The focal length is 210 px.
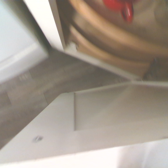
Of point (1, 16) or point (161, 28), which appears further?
point (161, 28)

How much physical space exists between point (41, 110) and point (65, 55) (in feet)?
0.876

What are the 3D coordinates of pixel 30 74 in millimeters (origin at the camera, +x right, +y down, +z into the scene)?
(-235, -42, 924)

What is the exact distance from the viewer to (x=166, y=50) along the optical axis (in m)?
0.480

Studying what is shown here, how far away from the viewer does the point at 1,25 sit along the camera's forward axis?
16.37 inches

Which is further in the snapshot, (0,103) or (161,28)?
(0,103)

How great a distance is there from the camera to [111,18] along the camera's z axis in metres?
0.480

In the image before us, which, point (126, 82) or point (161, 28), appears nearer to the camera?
point (161, 28)

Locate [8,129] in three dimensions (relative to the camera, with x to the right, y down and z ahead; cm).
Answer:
(-33.1, 20.2, 93.2)

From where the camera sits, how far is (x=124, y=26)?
19.11 inches

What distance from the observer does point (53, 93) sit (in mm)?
933

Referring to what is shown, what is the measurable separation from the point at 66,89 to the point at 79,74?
8.8 centimetres

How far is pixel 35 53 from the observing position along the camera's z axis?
0.696 m

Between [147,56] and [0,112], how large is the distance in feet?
2.145

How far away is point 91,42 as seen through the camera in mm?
781

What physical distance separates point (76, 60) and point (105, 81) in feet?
0.522

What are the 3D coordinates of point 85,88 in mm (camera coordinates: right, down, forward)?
(5, 18, 938)

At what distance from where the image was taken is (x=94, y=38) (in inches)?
30.89

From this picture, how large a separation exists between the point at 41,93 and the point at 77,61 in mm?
212

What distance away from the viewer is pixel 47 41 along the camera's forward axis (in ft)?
2.984

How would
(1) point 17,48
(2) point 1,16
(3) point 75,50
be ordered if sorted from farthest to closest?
(3) point 75,50 → (1) point 17,48 → (2) point 1,16

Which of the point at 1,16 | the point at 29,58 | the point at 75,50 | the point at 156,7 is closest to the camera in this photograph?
the point at 1,16

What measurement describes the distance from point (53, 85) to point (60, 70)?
0.071 m
